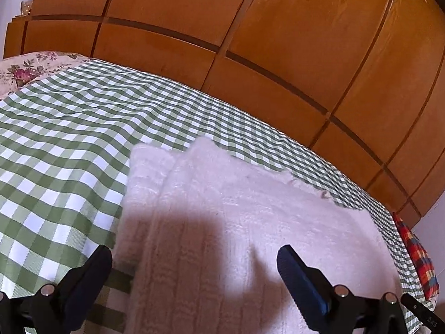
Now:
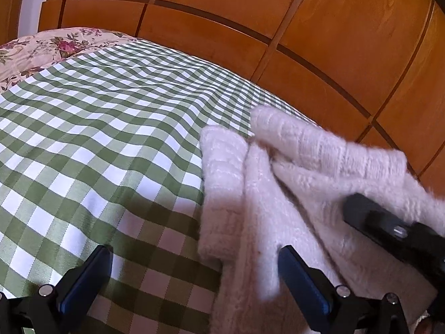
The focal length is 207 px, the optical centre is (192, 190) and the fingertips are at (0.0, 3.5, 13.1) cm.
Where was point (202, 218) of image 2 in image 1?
[118, 230]
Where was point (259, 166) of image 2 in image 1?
[177, 179]
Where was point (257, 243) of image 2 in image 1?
[158, 247]
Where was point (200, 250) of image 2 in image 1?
[114, 256]
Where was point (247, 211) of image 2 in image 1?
[153, 220]
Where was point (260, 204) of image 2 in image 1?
[166, 214]
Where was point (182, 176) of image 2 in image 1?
[105, 192]
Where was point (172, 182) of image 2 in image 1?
[94, 197]
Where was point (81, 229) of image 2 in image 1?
[23, 243]
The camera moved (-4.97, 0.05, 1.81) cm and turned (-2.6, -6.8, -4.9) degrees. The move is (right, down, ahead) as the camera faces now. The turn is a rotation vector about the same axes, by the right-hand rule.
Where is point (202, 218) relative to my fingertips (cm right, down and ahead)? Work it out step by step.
Match in image 1: (118, 230)
Lens distortion: too large to triangulate
Estimated depth ≈ 14.3 cm
Right of the camera = (x - centre x) · depth / focal length = (202 - 192) · 14.3 / 207 = 0.7 cm
Down from the camera = (y - centre y) · depth / focal length = (218 - 190) · 14.3 / 207 = 1.9 cm
From the fingertips = (right, down, depth) - fingertips = (0.7, 1.9, 14.3) - (0.0, 3.5, 13.1) = (0.7, -1.6, 1.2) cm
Between the fingers? no
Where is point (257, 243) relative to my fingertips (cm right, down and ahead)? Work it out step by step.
Match in image 1: (158, 247)
Lens distortion: small
With the camera's turn undone = (158, 247) rotated by (2.6, 6.8, 4.9) degrees = (179, 234)
Parallax in x = 179 - 257 = -78 px
Pixels from centre = 179 - 192 = -13 px
Depth = (focal length · move right - pixels from centre · move ahead) / parallax = (207 · (-4.97) - (-13) · 1.81) / (-78) = (-1028.79 - (-23.53)) / (-78) = -1005.26 / (-78) = 12.9 cm
Right of the camera ≈ 4.3 cm
Down from the camera ≈ 3.5 cm
From the fingertips = (right, down, depth) - fingertips = (4.3, 3.5, 12.9) - (0.0, 3.5, 13.1) = (4.3, 0.0, -0.2) cm
Between the fingers? maybe
